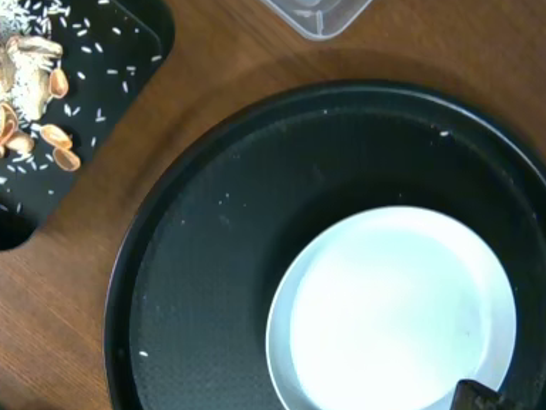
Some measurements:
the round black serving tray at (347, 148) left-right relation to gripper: right
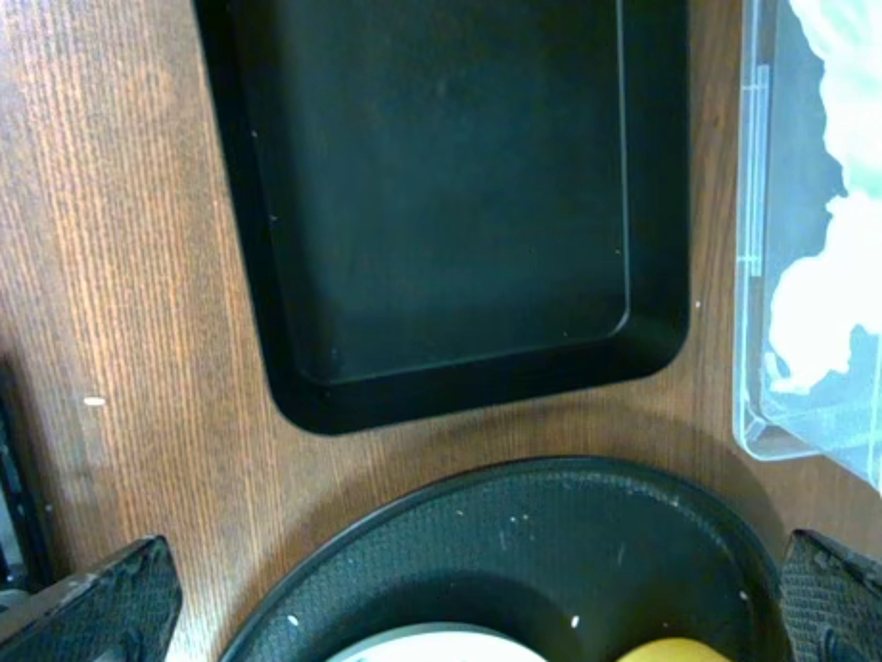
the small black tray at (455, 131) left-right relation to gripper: left
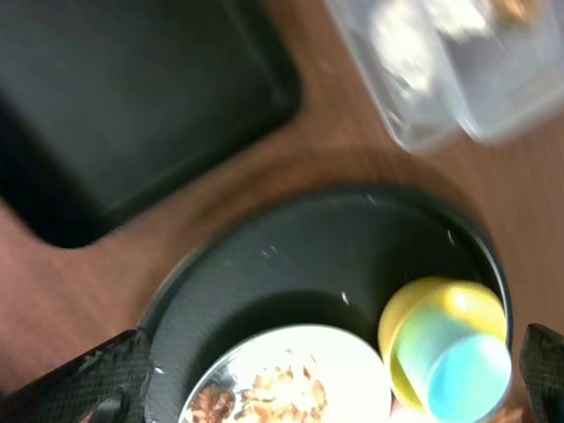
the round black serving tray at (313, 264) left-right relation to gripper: left
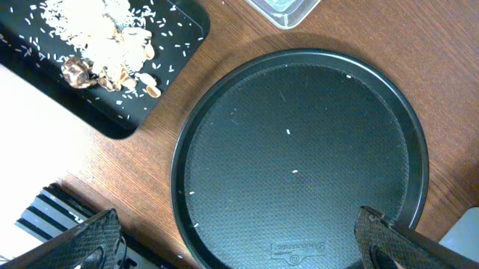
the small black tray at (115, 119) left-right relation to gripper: left
